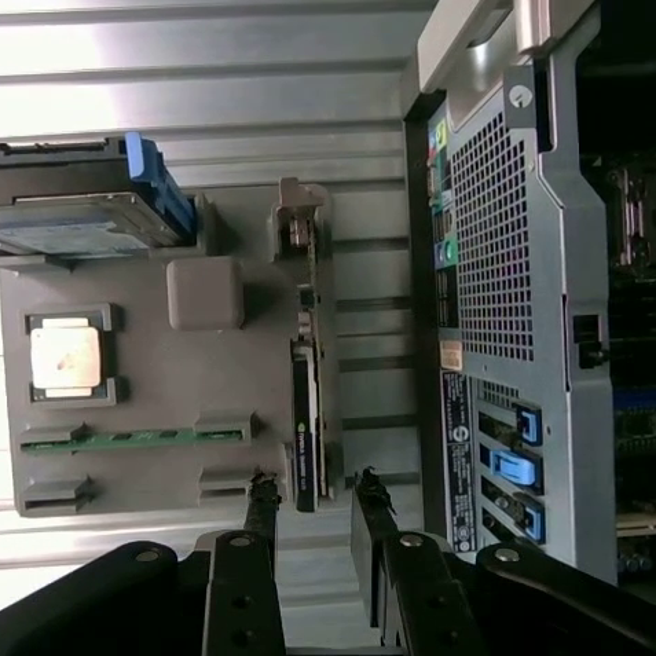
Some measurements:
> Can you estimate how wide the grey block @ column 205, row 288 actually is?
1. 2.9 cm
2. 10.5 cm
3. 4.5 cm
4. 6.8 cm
1. 2.9 cm
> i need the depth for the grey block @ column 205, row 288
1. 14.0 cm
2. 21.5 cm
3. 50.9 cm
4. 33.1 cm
2. 21.5 cm
